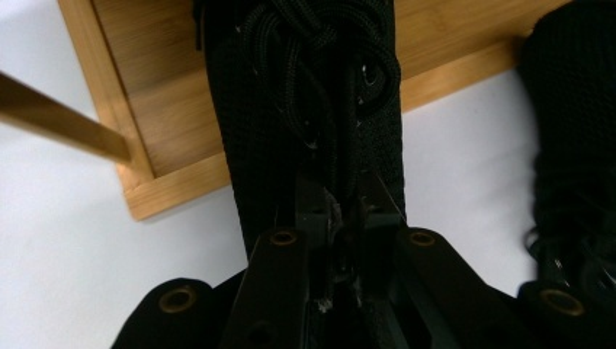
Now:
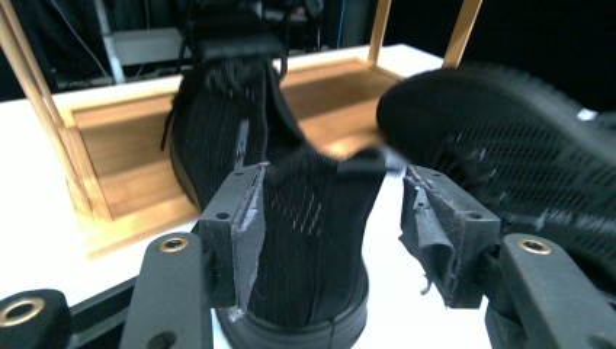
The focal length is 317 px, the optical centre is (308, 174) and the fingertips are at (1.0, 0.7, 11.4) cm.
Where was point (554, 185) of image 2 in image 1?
out of view
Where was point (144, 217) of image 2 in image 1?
[189, 176]
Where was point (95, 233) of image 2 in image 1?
[139, 193]
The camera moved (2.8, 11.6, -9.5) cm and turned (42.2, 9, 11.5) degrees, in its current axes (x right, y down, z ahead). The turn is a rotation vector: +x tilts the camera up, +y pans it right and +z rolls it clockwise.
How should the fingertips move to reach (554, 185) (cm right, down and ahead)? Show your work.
Match in image 1: out of view, so can't triangulate
Depth by eye ≈ 21.1 cm
Right of the camera ≈ 16.6 cm
Down from the camera ≈ 0.7 cm
From the fingertips = (right, down, depth) − fingertips = (16.6, 0.7, 21.1) − (1.0, 0.7, 11.4) = (15.6, 0.0, 9.7) cm
Between the fingers? no
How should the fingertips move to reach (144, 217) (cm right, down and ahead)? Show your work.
Match in image 1: (189, 176)
Lens distortion: small
With the camera's turn undone = (189, 176) rotated by (-42.2, -9, -11.5) degrees = (95, 532)
Disparity in y = 532 − 217 = 315 px
Pixels from centre = 532 − 174 = 358 px
Depth = (focal length × move down − pixels from centre × move ahead) ÷ disparity = (317 × 11.6 − 358 × (-9.5)) ÷ 315 = (3677.2 − (-3401)) ÷ 315 = 7078.2 ÷ 315 = 22.5 cm
Right of the camera = (x − centre x) × depth ÷ focal length = (144 − 308) × 22.5 ÷ 317 = -11.6 cm
Down from the camera = (y − centre y) × depth ÷ focal length = (217 − 174) × 22.5 ÷ 317 = 3.1 cm
From the fingertips = (right, down, depth) − fingertips = (-11.6, 3.1, 22.5) − (1.0, 0.7, 11.4) = (-12.6, 2.4, 11.1) cm
Between the fingers? no
